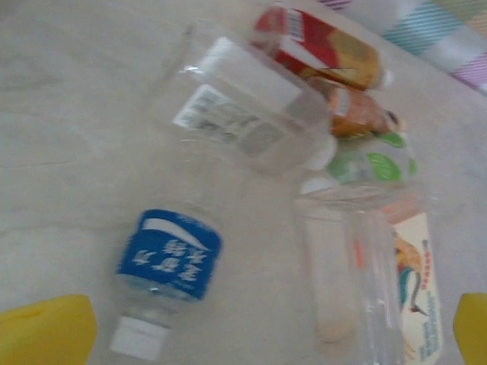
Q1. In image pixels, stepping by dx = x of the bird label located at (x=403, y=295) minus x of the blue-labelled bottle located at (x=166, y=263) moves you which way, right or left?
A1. right

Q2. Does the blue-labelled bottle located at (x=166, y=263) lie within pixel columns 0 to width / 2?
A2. yes

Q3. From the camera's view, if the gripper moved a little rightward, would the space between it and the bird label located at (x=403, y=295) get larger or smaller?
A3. smaller

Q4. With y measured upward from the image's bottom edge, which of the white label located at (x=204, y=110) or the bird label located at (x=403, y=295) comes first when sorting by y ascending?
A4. the bird label

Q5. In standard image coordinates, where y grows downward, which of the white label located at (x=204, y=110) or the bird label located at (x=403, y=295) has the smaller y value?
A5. the white label

